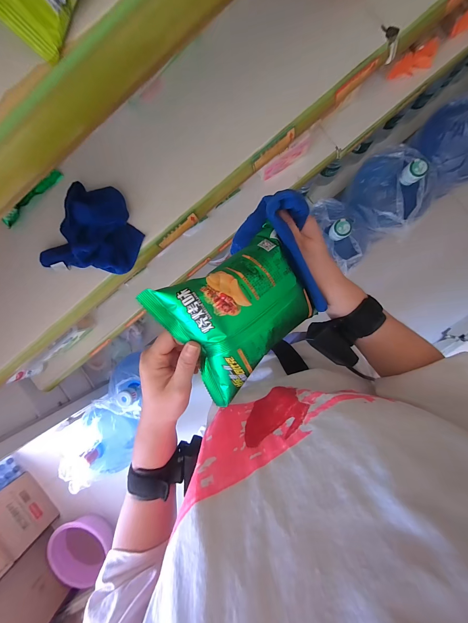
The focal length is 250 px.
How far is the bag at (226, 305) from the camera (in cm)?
26.5
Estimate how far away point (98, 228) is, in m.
0.429
